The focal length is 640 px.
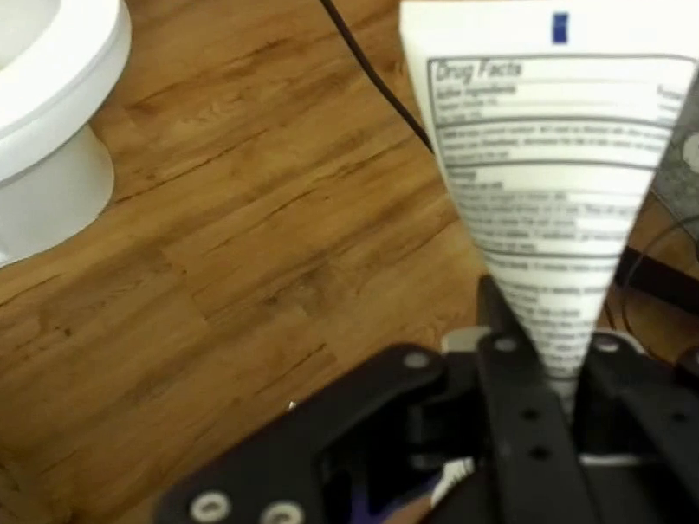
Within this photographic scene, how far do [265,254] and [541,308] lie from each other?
45.07 inches

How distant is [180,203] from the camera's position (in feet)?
4.147

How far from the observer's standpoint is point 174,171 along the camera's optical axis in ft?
4.210

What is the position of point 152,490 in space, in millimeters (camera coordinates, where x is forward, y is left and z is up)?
(1069, 315, -368)

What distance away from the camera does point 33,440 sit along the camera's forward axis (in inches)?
42.38

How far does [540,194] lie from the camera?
4.64 inches

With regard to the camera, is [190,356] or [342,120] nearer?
[190,356]

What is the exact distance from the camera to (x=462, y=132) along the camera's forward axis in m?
0.122

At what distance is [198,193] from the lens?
1.276 m

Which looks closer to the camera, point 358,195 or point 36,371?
point 36,371

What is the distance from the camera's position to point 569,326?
12.3cm

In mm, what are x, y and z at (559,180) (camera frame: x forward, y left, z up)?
(116, -39, 15)

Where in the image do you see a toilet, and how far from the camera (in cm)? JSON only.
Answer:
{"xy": [100, 26], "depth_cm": 83.7}

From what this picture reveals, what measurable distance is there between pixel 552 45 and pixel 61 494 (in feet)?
3.704

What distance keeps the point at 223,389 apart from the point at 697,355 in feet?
3.561

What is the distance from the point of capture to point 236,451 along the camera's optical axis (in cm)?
9.9

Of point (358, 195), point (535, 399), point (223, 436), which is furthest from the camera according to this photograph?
point (358, 195)

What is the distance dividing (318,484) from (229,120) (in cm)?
130.9
